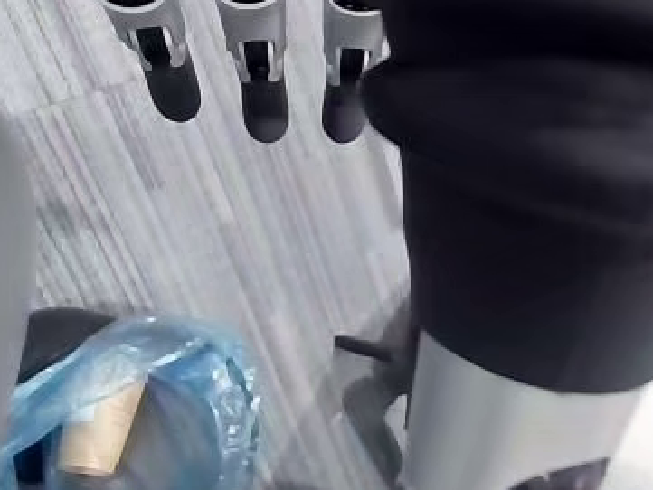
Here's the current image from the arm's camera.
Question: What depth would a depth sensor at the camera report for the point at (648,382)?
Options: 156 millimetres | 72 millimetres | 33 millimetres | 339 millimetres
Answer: 72 millimetres

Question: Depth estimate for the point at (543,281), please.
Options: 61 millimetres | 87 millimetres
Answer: 61 millimetres

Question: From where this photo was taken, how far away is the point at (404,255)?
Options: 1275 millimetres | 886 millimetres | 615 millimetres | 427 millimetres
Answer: 886 millimetres

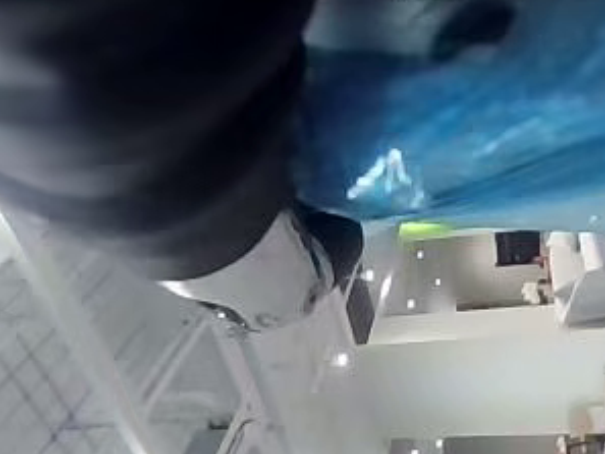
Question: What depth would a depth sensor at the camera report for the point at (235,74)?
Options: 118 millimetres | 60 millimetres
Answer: 60 millimetres

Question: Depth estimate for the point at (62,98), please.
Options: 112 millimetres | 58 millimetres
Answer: 58 millimetres

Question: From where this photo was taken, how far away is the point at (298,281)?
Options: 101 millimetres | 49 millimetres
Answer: 101 millimetres

